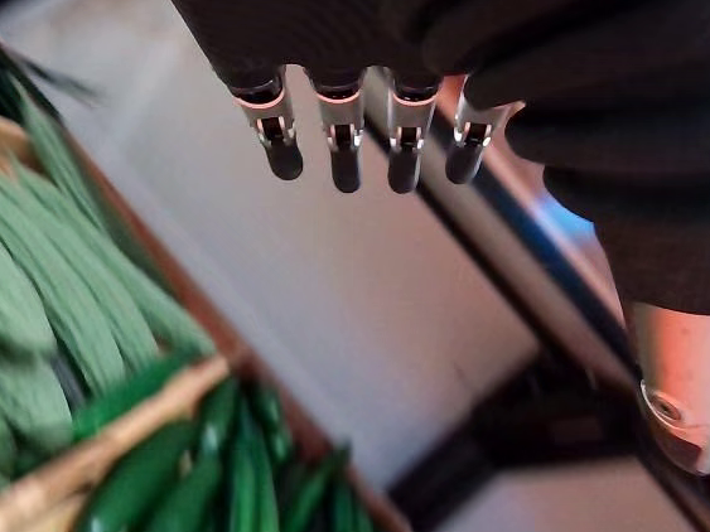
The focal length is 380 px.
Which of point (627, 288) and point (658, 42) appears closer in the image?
point (658, 42)

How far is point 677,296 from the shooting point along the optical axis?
0.114 meters

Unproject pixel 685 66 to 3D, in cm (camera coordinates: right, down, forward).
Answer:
(5.7, -3.5, 6.3)

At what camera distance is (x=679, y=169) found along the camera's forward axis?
0.247 feet

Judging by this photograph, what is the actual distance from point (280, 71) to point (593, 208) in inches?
3.69

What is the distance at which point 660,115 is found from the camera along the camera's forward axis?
0.234 ft

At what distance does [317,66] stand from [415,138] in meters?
0.089

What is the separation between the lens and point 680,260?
0.101 meters

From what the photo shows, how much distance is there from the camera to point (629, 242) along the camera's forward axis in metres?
0.105

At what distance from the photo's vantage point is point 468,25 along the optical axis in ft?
0.199

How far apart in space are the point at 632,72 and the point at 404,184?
0.135 meters

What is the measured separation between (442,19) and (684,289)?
0.110 meters

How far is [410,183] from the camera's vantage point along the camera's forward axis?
7.50 inches

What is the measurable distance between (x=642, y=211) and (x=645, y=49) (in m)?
0.046

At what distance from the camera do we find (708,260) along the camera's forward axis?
97mm

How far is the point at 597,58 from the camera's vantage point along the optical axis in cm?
6.2

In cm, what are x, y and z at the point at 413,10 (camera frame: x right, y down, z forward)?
(1.0, -4.1, 6.3)

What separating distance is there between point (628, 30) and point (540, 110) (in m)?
0.035

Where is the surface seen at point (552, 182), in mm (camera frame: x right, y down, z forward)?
(58, -24, 109)

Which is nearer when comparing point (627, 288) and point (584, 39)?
point (584, 39)
